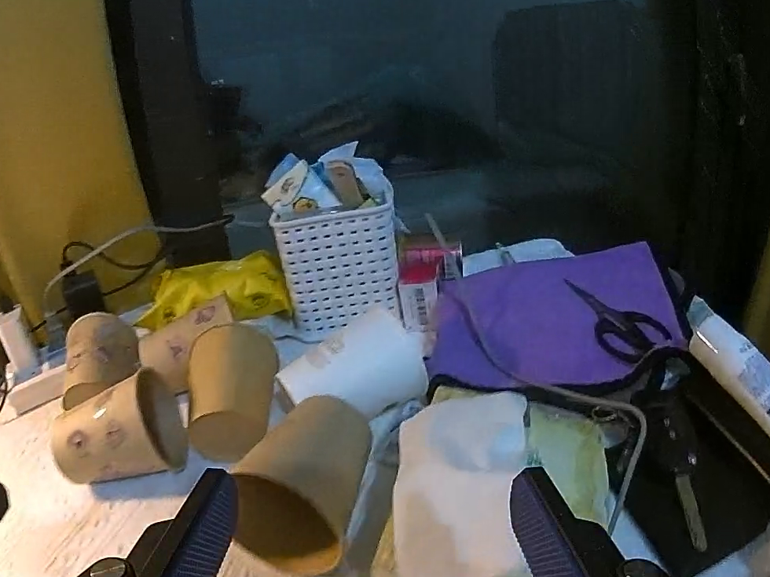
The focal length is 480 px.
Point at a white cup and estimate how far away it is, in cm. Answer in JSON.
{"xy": [353, 362], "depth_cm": 29.9}
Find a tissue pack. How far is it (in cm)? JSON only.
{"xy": [483, 499], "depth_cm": 18.8}
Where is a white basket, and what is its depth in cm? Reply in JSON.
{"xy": [338, 268], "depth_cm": 39.7}
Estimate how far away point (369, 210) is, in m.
0.371
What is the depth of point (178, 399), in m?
0.367
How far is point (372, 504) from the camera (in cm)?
27.2
